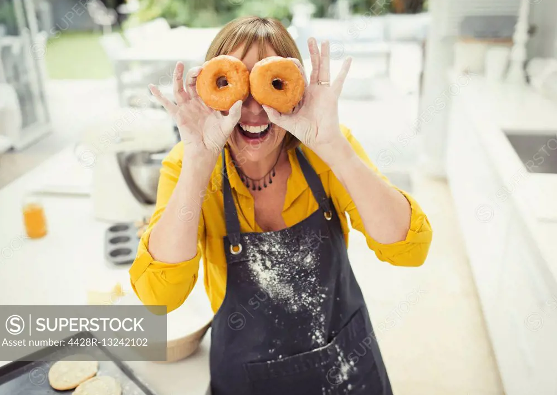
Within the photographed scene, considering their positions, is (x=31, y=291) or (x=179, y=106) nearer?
(x=179, y=106)

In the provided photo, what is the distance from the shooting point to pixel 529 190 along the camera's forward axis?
168 cm

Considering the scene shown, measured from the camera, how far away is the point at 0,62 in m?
4.87

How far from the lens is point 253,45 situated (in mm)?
1063

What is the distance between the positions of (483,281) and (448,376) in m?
0.50

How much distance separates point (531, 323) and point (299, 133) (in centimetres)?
102

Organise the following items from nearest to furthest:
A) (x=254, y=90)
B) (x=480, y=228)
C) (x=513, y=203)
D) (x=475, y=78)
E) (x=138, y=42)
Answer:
(x=254, y=90), (x=513, y=203), (x=480, y=228), (x=475, y=78), (x=138, y=42)

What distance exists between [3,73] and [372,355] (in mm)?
5030

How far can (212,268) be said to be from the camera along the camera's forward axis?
3.90ft

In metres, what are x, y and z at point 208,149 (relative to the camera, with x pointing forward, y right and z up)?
(1.03, -0.14, 0.10)

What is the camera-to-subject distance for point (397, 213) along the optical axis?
109 centimetres

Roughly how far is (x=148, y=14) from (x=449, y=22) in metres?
7.07

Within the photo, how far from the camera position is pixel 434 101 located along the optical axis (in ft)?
12.9

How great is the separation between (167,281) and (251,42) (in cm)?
54

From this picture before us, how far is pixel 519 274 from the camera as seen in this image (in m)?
1.71

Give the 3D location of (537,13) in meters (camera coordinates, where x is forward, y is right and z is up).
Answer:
(3.34, 1.75, 1.24)

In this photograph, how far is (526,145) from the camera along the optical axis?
7.68ft

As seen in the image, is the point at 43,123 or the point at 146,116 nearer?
the point at 146,116

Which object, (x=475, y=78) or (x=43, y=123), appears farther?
(x=43, y=123)

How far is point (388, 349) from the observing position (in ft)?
7.44

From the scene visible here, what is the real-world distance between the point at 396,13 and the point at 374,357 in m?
7.82

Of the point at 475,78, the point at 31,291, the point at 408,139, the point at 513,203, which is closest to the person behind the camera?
the point at 31,291

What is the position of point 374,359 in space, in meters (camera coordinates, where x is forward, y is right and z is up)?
(1.21, 0.23, -0.39)
